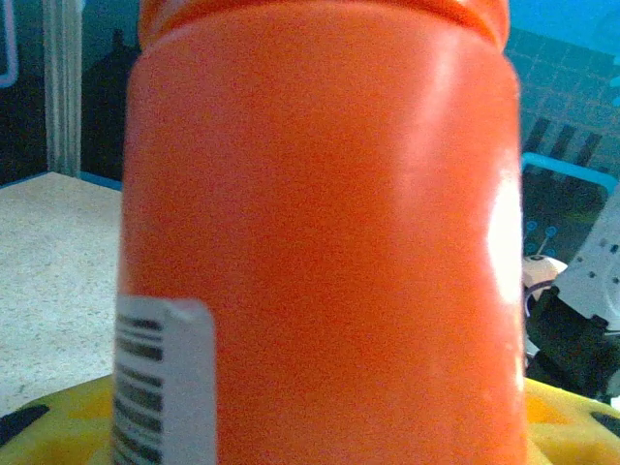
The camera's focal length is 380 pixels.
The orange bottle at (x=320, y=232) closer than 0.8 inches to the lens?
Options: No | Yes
No
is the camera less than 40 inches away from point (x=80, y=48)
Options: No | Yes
Yes
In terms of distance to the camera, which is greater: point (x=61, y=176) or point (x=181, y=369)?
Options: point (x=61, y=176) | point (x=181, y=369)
point (x=61, y=176)
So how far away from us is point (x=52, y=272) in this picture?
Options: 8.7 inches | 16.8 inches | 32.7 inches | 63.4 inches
16.8 inches
